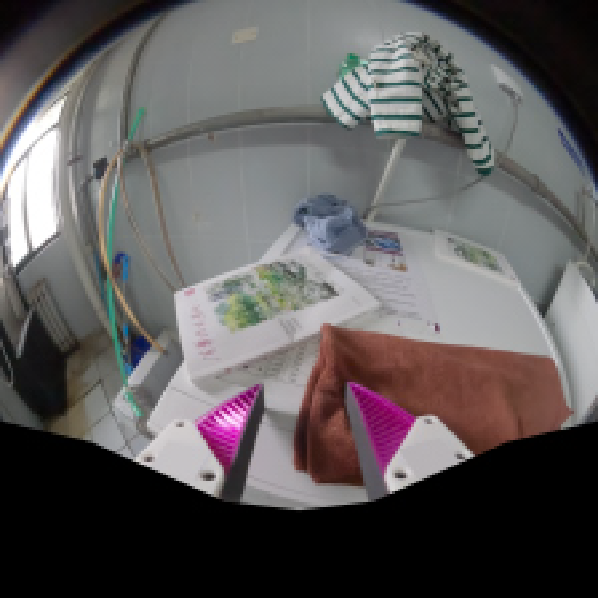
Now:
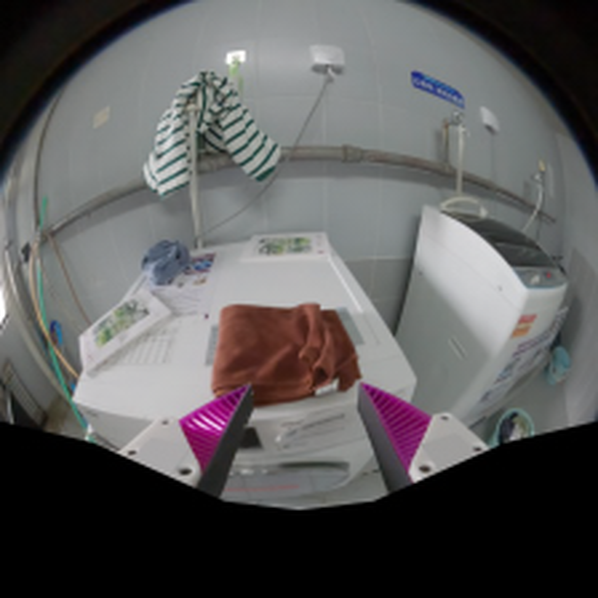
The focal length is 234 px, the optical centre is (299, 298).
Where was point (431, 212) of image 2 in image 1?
[574, 271]
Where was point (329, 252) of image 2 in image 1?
[518, 281]
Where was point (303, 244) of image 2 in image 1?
[492, 261]
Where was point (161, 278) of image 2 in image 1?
[338, 244]
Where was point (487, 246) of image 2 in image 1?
out of view
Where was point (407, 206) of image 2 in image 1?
[554, 254]
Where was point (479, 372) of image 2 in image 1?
out of view
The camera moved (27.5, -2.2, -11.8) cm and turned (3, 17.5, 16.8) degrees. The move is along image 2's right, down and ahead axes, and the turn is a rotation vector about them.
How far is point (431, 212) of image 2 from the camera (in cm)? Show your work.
Match in image 1: (574, 271)
Lens distortion: too large to triangulate
Depth ≈ 63.0 cm
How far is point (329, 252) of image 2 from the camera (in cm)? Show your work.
Match in image 1: (518, 281)
Lens distortion: too large to triangulate
Depth ≈ 61.5 cm
